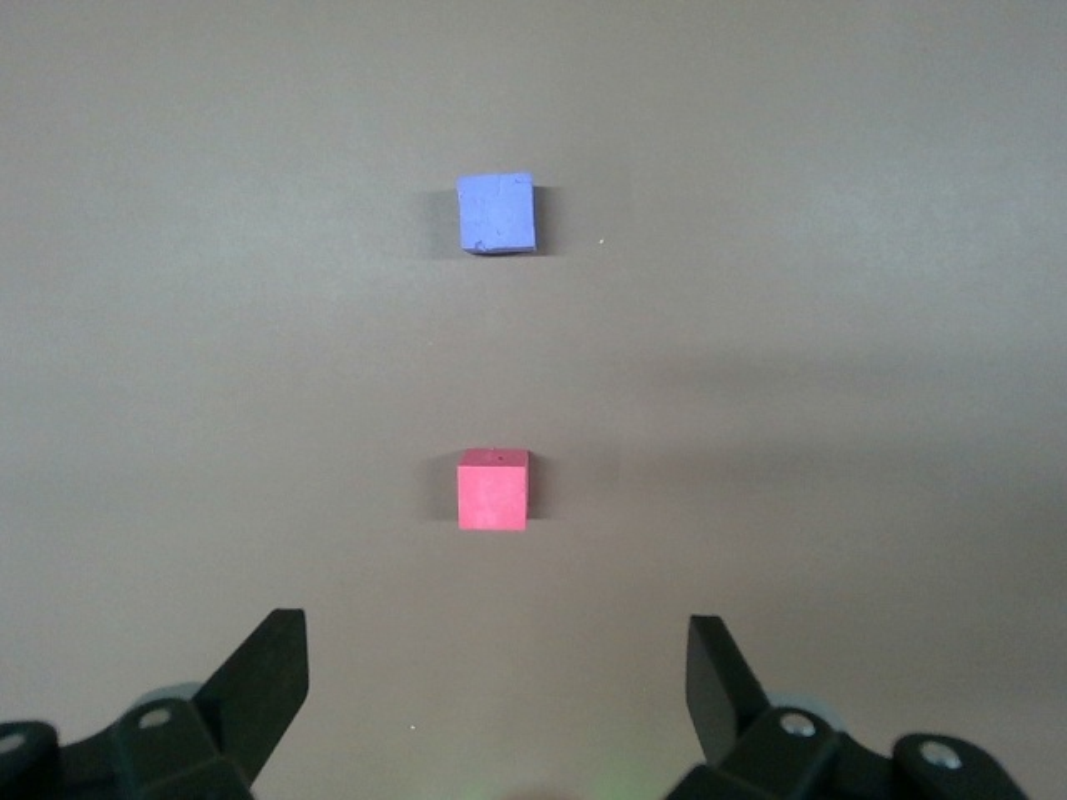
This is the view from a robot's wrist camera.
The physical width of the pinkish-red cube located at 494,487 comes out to 6 cm.
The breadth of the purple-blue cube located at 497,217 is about 6 cm.
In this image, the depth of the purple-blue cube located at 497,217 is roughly 53 cm.
